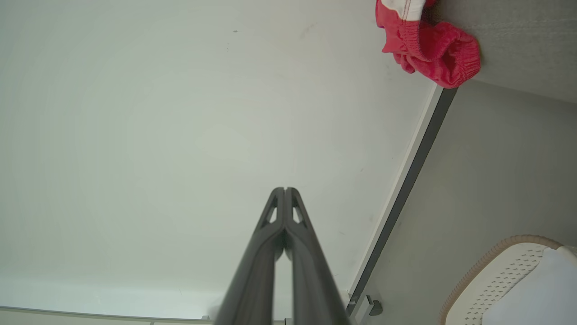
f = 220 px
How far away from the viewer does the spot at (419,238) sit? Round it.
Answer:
72 centimeters
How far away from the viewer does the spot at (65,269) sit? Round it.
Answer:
87 centimeters
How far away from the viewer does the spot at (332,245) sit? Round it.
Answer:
90 centimeters
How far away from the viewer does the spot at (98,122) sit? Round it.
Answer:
59 centimeters
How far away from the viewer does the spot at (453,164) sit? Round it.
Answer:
61 centimeters
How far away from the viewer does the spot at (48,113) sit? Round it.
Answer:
56 centimeters
